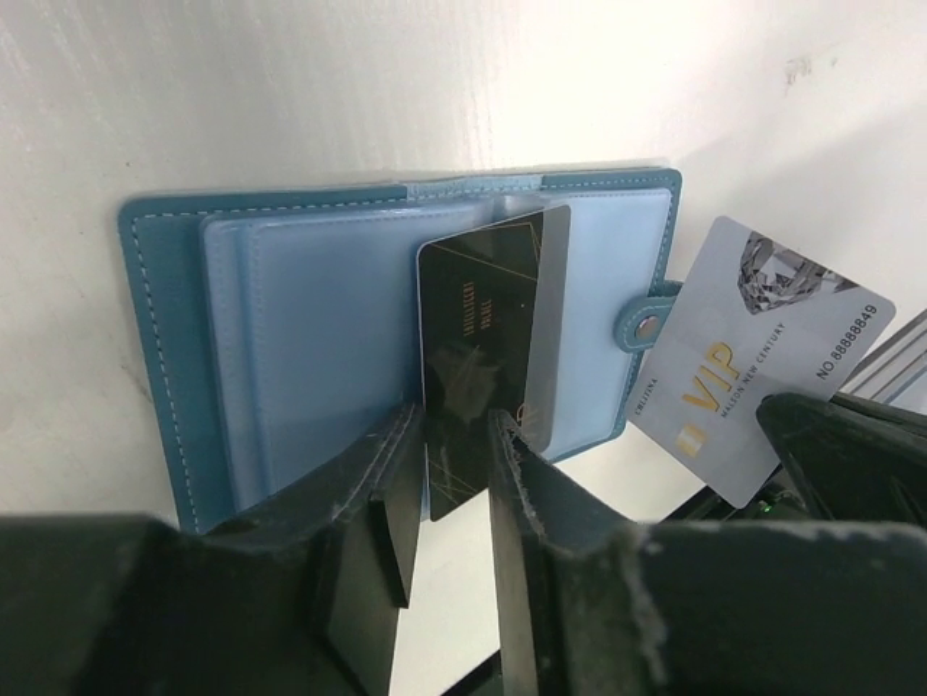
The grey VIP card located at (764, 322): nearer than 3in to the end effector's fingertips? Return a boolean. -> False
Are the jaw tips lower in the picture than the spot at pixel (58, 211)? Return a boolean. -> True.
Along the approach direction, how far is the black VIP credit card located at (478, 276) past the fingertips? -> 2.5cm.
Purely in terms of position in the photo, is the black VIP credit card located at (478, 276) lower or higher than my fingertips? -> Higher.
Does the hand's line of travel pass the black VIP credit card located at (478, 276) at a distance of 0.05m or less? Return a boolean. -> True
